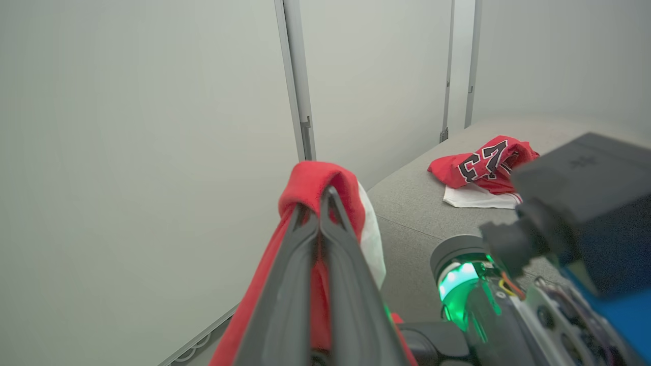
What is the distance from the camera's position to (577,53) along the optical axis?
915mm

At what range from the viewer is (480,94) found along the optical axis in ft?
4.221

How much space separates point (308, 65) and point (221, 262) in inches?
21.91

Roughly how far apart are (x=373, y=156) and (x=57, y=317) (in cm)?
95.7

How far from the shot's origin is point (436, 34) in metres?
1.218

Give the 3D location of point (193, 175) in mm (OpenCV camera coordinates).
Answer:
(-268, 2, 515)

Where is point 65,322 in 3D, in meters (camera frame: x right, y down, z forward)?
(-0.438, 0.253, 0.398)

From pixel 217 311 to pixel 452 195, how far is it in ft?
2.002

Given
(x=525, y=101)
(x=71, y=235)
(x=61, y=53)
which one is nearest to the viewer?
(x=61, y=53)

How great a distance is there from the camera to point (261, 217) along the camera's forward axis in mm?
664

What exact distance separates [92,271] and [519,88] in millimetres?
1593

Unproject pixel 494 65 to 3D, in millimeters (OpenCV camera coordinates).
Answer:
(829, -531, 1189)

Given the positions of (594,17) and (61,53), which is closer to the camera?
(61,53)

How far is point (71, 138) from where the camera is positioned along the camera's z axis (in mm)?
369

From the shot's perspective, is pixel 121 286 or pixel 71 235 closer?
pixel 71 235

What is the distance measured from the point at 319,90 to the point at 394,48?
1.499ft

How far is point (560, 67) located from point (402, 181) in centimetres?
97.9

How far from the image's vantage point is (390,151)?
1119 mm

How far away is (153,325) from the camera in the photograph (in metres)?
0.507

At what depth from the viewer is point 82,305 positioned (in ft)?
1.352

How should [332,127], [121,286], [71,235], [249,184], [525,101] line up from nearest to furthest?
[71,235] < [121,286] < [249,184] < [332,127] < [525,101]

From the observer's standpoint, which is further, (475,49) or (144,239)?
(475,49)

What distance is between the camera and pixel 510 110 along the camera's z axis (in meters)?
1.193
